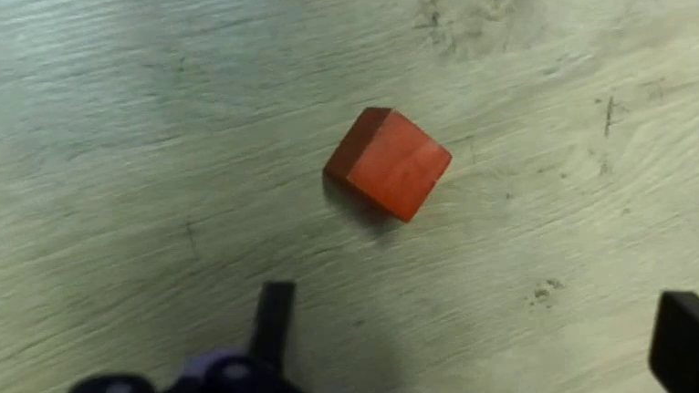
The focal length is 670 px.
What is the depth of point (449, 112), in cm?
36.4
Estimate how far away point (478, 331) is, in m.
0.393
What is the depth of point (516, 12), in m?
0.365
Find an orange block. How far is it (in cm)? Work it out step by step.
Pixel: (390, 161)
Opposite edges: (346, 133), (430, 190)
Apparent span = √((430 − 346)² + (190 − 133)²) = 102 px
Physical span ≈ 5.2 cm
Distance = focal length × physical span / apparent span = 670 × 5.2 / 102 = 34.2 cm
